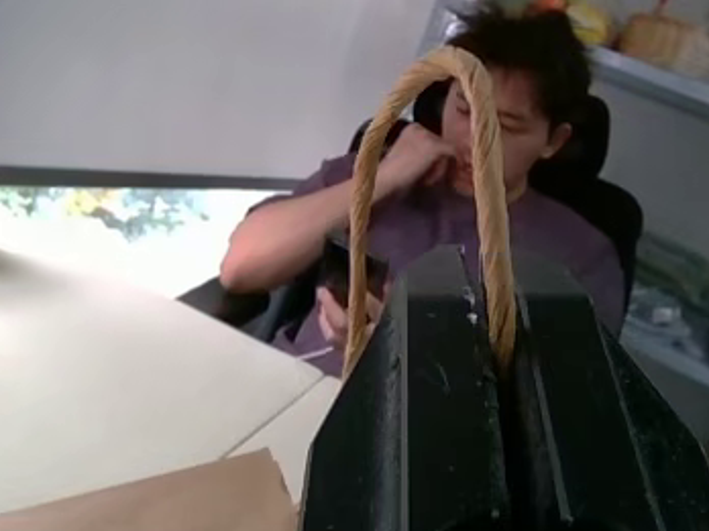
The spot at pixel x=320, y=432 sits 2.8 inches from the camera.
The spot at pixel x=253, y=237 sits 41.6 inches from the camera.
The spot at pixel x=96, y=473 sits 17.2 inches from the camera.
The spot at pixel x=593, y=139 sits 45.5 inches from the camera.
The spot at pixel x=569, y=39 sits 38.5 inches from the camera.
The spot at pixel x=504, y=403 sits 2.9 inches from the camera.
